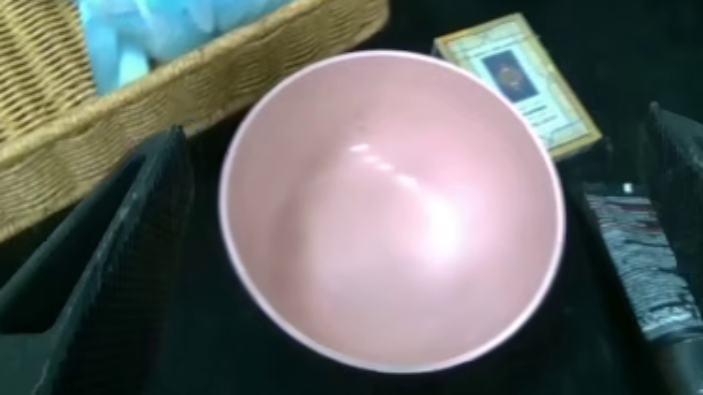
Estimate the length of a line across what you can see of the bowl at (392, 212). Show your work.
Physical size ≈ 14.7 cm
Opposite edges: (269, 91), (512, 333)
Size in pixels = √((512 − 269)² + (333 − 91)²) = 343 px
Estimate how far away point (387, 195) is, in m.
0.325
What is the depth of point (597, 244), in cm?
33.2
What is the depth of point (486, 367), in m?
0.301
